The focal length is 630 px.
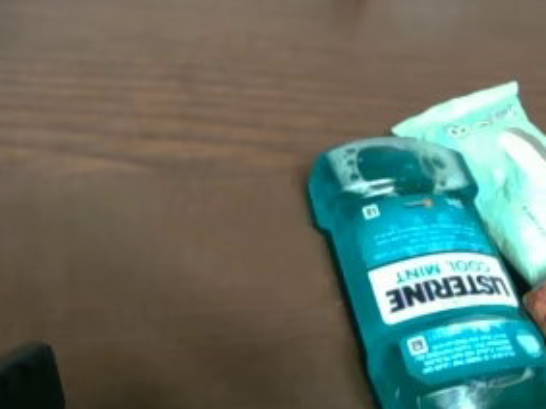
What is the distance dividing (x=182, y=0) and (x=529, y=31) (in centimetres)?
25.4

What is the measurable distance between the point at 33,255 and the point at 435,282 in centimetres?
16.0

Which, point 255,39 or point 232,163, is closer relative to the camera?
point 232,163

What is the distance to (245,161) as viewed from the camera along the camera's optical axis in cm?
31.7

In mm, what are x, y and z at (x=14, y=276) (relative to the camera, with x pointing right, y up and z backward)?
(-99, -27, -260)

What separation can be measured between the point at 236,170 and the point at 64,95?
9.9 cm

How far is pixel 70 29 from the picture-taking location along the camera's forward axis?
371mm

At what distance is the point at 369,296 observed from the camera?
0.237 metres

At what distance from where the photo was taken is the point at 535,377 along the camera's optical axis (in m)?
0.211

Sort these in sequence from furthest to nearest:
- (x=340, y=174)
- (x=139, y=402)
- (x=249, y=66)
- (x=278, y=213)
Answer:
(x=249, y=66) → (x=278, y=213) → (x=340, y=174) → (x=139, y=402)

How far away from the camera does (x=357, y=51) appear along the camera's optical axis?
15.59 inches

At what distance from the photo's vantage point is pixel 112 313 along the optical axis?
253mm

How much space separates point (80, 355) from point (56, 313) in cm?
2.1

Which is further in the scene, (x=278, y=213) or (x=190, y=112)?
(x=190, y=112)

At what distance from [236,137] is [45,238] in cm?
10.4

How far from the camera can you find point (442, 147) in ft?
0.938

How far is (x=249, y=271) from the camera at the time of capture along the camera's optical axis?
273 millimetres

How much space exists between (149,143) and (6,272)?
0.091 metres

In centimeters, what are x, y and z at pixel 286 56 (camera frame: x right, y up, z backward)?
(0.9, 9.0, -38.0)

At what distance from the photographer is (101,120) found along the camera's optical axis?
32.4 cm

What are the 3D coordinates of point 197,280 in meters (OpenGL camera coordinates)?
(-0.030, -0.031, -0.267)

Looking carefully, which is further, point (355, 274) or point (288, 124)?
point (288, 124)

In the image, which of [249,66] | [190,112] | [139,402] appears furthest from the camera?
[249,66]
